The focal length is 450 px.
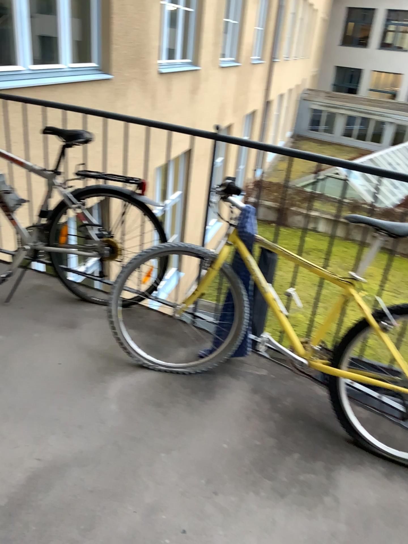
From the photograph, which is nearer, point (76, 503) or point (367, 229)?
point (76, 503)

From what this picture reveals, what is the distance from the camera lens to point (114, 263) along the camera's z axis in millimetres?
2455

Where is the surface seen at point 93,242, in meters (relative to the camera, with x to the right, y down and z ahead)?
(-0.60, -0.13, 2.45)

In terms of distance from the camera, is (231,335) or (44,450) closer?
(44,450)

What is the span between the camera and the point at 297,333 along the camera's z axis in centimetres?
190

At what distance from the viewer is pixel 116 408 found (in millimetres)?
1863

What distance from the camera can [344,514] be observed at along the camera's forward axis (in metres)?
1.52

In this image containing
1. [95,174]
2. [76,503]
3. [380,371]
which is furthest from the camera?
[95,174]

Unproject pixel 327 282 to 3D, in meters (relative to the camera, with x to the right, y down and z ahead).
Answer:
(0.50, 0.07, 1.83)

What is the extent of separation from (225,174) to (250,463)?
124 cm

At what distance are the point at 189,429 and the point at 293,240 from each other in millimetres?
875

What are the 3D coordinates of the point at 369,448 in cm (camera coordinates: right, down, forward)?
(66, 72, 178)

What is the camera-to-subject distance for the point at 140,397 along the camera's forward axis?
193cm

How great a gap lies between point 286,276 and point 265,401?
565mm

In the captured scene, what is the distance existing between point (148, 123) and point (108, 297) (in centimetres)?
87

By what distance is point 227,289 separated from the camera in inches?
81.4

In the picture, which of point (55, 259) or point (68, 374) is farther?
point (55, 259)

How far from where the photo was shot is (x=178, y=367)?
2088 millimetres

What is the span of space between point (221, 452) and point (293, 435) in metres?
0.31

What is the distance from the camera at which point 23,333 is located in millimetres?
2240

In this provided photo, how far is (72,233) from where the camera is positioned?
248 cm

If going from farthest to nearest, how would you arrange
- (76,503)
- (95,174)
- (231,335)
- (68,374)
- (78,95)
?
1. (78,95)
2. (95,174)
3. (231,335)
4. (68,374)
5. (76,503)

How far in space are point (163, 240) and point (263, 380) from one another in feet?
2.67
